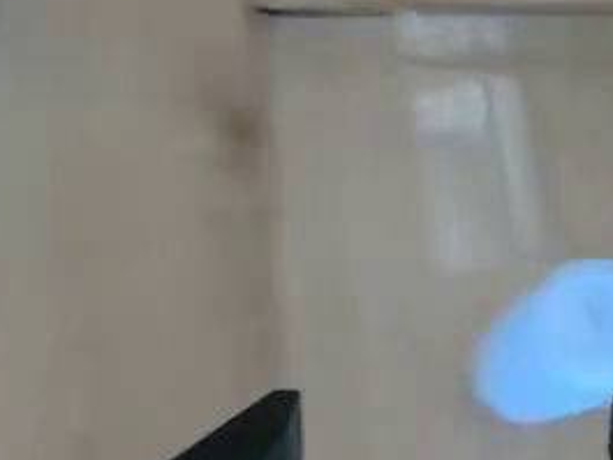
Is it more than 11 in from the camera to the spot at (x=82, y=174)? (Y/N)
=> Y
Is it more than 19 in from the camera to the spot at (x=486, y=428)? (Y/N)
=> N
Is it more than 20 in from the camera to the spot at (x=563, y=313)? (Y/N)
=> N
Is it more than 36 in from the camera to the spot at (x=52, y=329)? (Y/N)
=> N
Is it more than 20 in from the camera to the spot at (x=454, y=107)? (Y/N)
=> N
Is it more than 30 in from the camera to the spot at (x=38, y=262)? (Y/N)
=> N
